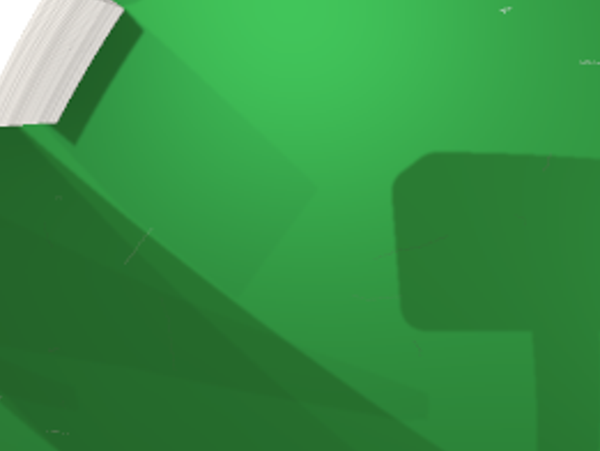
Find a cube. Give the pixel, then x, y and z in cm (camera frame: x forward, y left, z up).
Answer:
(8, 33), at (8.9, 5.4, 3.6)

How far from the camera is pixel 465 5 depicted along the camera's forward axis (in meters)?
0.101

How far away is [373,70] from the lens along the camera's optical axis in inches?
4.21

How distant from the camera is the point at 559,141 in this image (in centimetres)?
10.2

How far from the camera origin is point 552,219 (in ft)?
0.343

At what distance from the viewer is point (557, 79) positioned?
0.100m

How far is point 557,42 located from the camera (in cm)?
9.9

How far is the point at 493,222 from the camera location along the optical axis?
10.7cm

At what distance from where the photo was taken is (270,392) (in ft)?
0.405
